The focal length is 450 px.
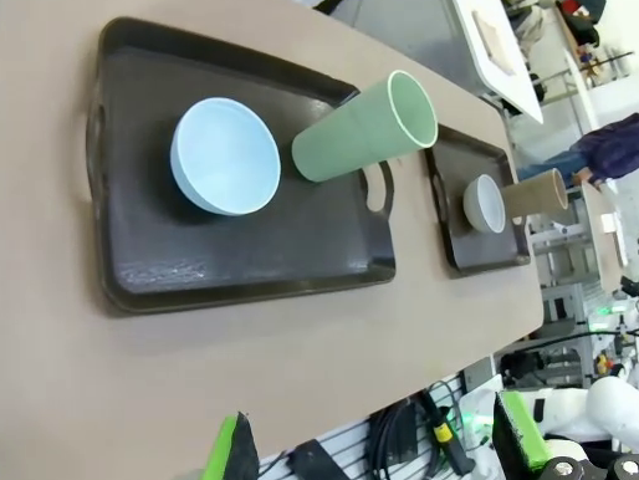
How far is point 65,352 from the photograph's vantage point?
32.3cm

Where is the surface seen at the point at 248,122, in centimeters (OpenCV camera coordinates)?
(-7.6, -12.4, 46.3)

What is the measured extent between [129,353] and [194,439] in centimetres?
11.0

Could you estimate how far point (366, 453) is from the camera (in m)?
0.833

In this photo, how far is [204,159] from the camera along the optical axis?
428 mm

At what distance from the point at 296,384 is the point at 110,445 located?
0.815 ft

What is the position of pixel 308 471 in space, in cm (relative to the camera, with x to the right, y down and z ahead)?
(-2.0, 38.2, 67.9)

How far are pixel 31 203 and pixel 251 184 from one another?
0.217 meters

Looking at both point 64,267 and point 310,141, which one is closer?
point 64,267

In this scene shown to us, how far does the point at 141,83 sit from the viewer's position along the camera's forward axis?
428 mm

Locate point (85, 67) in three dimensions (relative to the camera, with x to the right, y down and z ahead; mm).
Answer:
(-229, -168, 377)

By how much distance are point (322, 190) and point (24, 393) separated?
46.0cm

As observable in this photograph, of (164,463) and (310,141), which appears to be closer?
(164,463)

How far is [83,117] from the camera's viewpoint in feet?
1.220

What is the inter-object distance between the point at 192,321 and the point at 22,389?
0.183 metres

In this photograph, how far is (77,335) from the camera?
0.334 meters

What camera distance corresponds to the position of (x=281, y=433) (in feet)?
1.592

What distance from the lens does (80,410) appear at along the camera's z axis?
321 mm

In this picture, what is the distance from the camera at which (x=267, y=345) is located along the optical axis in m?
0.507

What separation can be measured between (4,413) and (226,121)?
345mm
